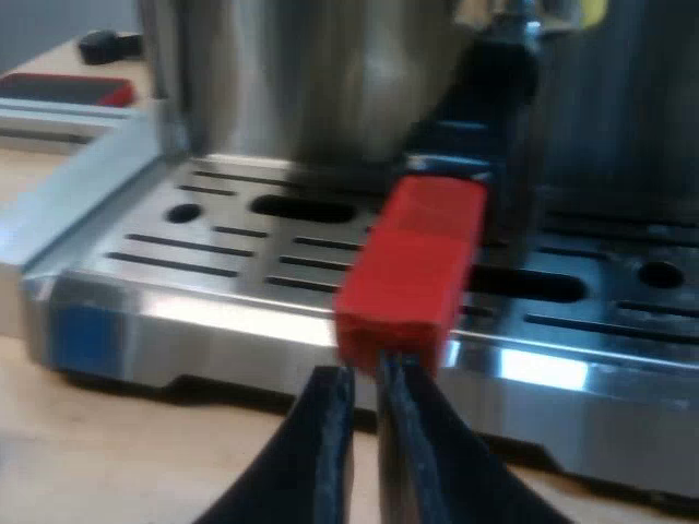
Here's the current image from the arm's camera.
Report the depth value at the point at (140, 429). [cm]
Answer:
29 cm
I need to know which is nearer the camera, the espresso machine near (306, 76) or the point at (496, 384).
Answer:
the point at (496, 384)
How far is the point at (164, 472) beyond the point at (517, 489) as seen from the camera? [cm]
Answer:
20 cm
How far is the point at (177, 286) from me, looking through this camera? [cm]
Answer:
28 cm
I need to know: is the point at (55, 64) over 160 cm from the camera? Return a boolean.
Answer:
false
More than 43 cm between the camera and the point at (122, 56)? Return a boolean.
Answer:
true
